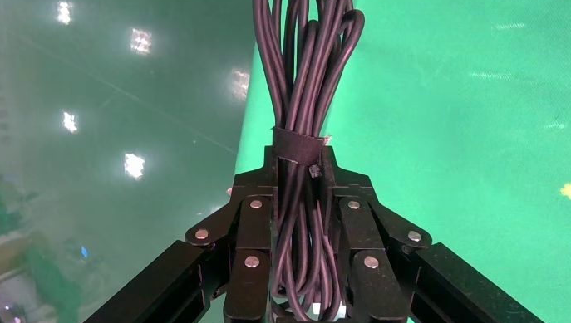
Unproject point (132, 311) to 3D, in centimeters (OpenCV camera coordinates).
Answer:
(-3.5, 3.4, 8.2)

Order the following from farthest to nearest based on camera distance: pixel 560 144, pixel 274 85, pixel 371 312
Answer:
pixel 560 144, pixel 274 85, pixel 371 312

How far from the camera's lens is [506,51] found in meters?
0.30

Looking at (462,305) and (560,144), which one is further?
(560,144)

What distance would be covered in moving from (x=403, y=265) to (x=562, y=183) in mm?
281

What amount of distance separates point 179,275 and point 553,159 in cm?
33.0

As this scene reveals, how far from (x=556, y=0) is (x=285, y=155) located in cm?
26.8

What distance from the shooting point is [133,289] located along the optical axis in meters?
0.09

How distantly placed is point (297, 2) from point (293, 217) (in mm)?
91

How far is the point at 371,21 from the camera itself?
13.70 inches

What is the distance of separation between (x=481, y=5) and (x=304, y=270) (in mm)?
276

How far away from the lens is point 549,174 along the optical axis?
309 millimetres

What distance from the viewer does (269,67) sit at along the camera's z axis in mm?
152

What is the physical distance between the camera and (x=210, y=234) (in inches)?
4.34

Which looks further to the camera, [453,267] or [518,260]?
[518,260]

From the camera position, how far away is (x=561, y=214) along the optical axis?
12.32 inches

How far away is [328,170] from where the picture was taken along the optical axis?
145 millimetres

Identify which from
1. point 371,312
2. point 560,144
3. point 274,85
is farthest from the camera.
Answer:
point 560,144

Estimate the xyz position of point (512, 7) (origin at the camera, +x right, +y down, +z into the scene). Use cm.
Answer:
(18.3, -12.4, 28.9)

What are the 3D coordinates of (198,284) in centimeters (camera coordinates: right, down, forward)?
(-2.5, 3.5, 10.2)

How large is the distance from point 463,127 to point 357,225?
27.0 cm

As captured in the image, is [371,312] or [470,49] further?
[470,49]

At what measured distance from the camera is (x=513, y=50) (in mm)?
298
